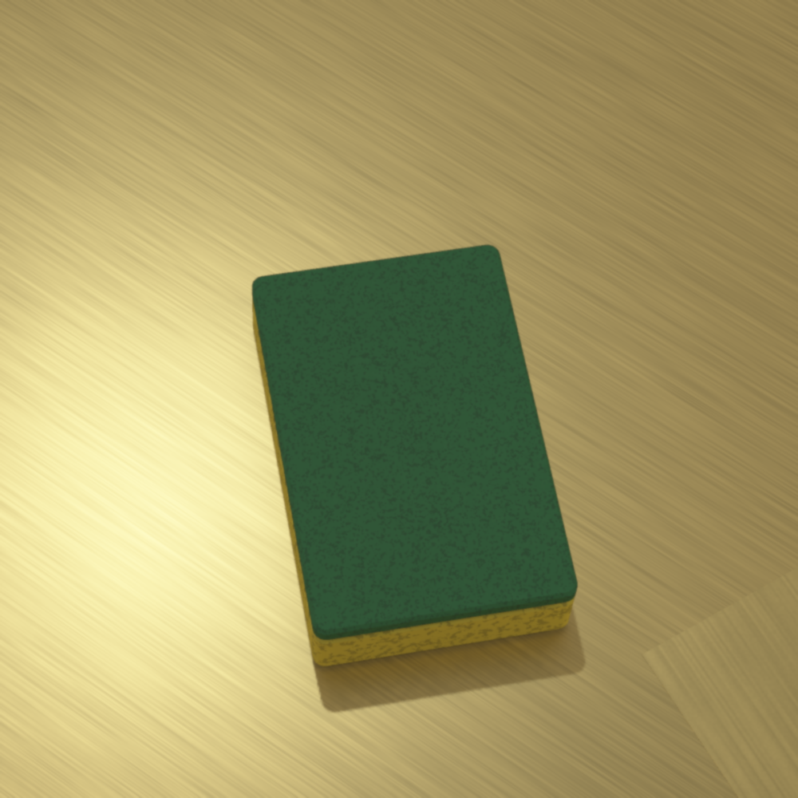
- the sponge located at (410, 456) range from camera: 679 mm.
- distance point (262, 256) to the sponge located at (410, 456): 95 mm.
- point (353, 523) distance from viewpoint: 668 mm.
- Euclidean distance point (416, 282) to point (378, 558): 88 mm.
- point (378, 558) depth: 664 mm.
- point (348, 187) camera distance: 750 mm.
